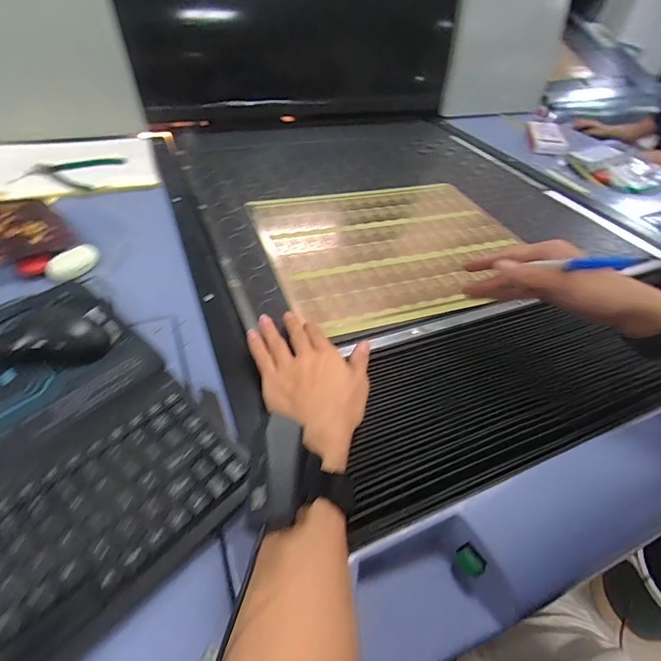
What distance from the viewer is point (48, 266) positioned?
1.718 feet

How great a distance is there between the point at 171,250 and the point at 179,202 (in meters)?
0.135

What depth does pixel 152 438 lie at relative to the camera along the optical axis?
1.031 ft

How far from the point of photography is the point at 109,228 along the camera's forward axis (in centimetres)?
57.9

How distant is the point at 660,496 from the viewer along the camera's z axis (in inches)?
13.93

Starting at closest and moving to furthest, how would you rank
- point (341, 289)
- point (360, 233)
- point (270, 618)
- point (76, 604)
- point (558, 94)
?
point (270, 618), point (76, 604), point (341, 289), point (360, 233), point (558, 94)

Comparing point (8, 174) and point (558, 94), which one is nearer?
point (8, 174)

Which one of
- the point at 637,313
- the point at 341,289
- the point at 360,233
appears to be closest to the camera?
the point at 637,313

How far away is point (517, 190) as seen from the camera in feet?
2.634

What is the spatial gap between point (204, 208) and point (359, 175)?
0.340 metres

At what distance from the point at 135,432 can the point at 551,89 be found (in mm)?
2266

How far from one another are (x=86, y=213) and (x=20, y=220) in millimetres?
82

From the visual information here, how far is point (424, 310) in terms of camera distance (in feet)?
1.629

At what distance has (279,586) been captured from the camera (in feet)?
0.743

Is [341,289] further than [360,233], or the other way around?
[360,233]

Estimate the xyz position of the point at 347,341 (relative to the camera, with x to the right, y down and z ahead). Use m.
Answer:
(0.020, 0.013, 0.444)

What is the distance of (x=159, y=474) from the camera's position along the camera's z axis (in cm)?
29.6

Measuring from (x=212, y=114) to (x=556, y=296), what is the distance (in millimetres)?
924

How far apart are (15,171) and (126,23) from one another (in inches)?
46.56

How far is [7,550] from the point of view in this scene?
253 mm

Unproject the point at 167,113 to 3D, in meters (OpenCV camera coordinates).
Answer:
(-0.400, -0.531, 0.940)

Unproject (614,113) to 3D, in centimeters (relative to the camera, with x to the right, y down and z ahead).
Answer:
(145.1, -110.7, 196.0)

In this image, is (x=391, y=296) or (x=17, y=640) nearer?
(x=17, y=640)
